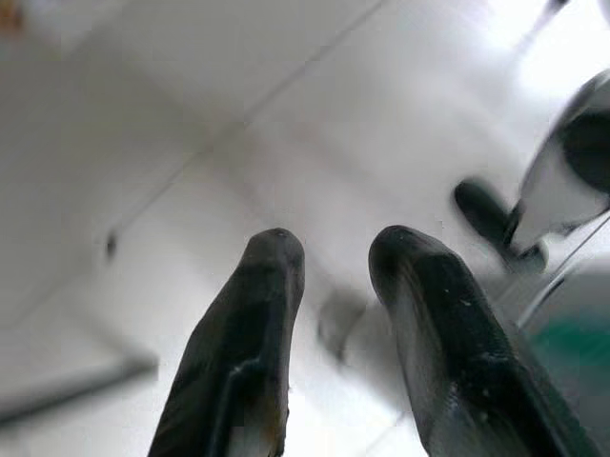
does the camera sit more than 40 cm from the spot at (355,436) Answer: yes
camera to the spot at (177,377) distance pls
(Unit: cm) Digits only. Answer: 6.7
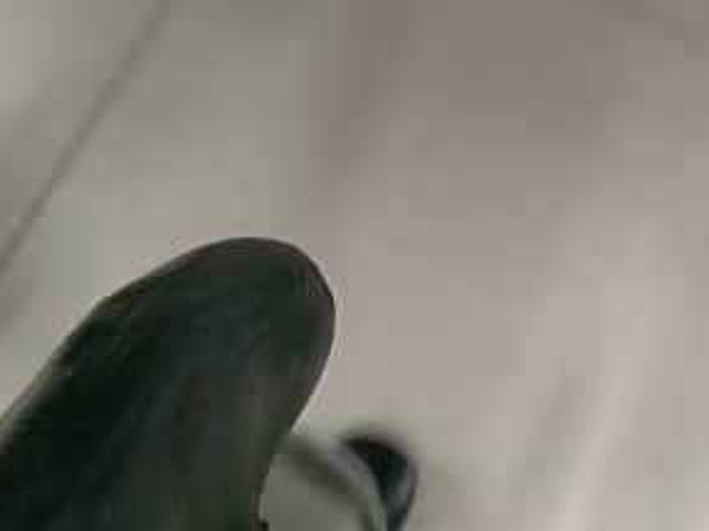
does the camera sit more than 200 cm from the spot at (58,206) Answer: no
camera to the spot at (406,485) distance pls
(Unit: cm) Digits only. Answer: 59.5
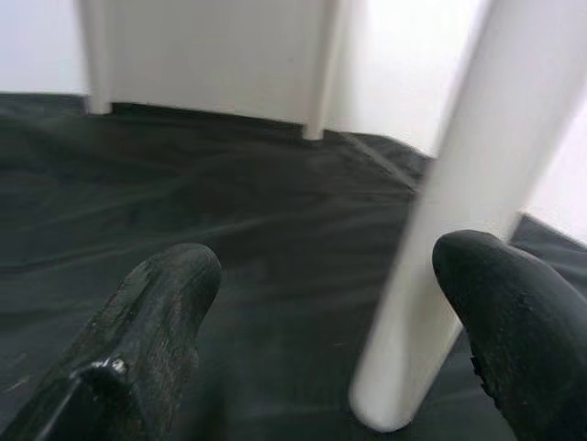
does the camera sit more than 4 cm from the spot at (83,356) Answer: yes
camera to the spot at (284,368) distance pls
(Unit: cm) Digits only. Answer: 14.6
